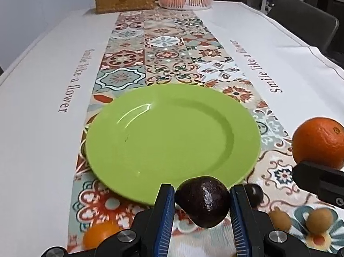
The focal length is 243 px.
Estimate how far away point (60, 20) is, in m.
0.842
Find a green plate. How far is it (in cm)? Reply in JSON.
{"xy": [173, 134], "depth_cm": 32.2}
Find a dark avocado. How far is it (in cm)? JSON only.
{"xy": [203, 202], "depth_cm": 11.5}
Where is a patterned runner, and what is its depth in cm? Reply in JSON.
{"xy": [165, 52], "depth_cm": 54.5}
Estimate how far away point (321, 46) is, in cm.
64.4
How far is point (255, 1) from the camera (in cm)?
207.5
